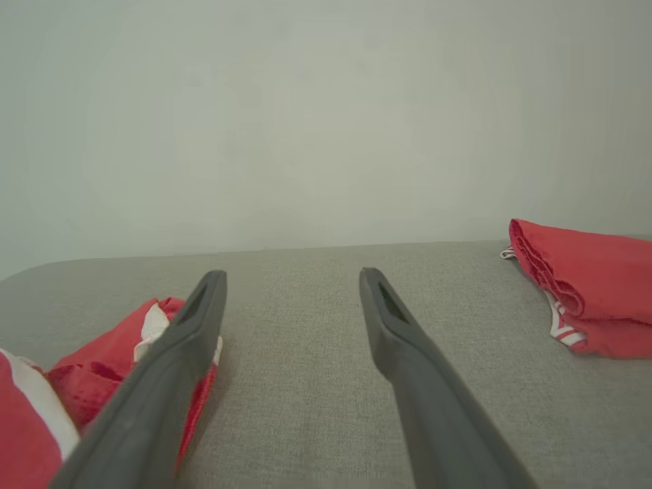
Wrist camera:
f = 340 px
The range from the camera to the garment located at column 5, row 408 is 16.2 centimetres.
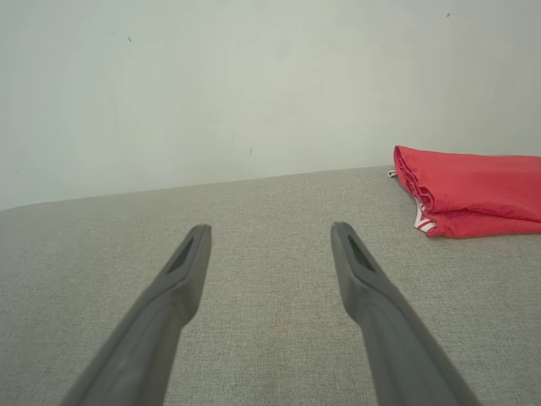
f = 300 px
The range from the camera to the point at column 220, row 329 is 23.5 centimetres.
